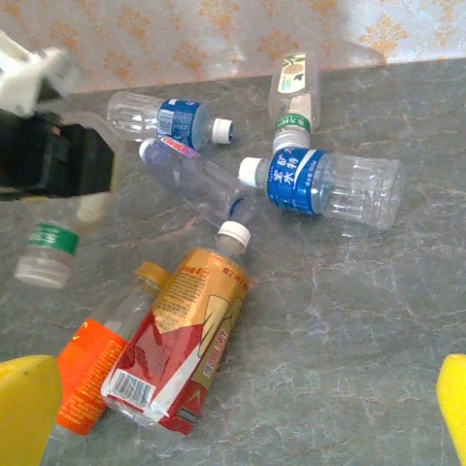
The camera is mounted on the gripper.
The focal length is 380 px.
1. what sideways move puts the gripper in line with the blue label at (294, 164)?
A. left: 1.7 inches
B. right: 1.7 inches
B
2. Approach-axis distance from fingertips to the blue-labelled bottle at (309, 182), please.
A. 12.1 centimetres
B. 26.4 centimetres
B
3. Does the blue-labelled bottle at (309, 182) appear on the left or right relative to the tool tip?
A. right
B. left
A
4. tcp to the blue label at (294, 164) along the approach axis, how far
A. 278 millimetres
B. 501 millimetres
A
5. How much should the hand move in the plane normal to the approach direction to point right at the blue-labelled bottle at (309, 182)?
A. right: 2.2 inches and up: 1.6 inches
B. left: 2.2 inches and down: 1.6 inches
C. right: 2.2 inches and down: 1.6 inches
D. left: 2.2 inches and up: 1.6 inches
C
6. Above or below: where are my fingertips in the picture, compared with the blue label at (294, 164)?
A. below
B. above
A
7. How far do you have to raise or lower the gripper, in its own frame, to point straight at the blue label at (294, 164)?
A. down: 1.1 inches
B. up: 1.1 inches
A
